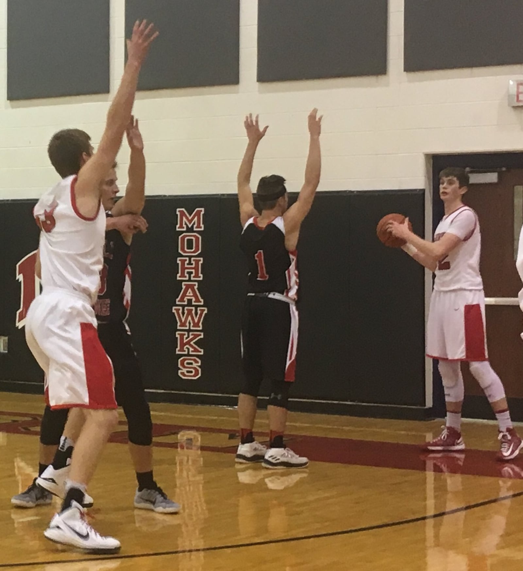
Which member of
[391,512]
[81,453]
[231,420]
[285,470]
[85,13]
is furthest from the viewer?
[85,13]

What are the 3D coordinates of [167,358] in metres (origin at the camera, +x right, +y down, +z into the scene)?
(-0.88, 0.68, 10.02)

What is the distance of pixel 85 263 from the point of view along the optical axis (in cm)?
451

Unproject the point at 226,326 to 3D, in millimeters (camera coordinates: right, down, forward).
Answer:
(-323, 379, 9805)

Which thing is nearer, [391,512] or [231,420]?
[391,512]

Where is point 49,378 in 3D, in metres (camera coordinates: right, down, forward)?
(-0.89, 0.39, 4.49)

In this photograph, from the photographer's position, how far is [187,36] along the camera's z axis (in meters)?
9.95

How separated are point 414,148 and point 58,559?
18.4 feet

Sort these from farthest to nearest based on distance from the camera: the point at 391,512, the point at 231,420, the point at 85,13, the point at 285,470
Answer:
the point at 85,13 > the point at 231,420 > the point at 285,470 > the point at 391,512

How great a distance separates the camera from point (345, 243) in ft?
30.3

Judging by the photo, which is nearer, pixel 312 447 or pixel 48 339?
pixel 48 339

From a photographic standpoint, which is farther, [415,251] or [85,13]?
[85,13]

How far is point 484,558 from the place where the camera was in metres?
4.38

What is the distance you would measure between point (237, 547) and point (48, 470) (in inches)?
43.2

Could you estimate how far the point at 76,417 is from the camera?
5.24m

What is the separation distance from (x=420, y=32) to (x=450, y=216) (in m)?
2.52

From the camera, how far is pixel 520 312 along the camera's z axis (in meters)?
8.73

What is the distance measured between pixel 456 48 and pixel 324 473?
4.10 m

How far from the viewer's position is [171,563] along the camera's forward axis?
426 cm

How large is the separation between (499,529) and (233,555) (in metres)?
1.32

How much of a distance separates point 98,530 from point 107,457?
2.09 meters

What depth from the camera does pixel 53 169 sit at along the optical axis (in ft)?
35.3

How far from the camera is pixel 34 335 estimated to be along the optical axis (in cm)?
453
